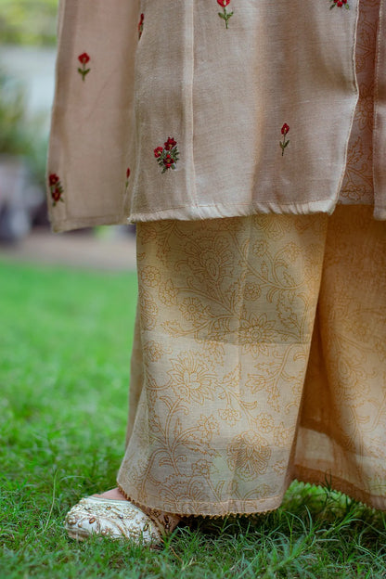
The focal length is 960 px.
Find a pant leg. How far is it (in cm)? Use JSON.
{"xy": [221, 362], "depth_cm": 109.0}
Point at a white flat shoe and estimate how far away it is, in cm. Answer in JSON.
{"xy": [110, 521], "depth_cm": 109.0}
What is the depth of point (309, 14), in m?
1.026
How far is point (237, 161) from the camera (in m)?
1.042
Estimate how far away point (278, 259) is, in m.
1.087
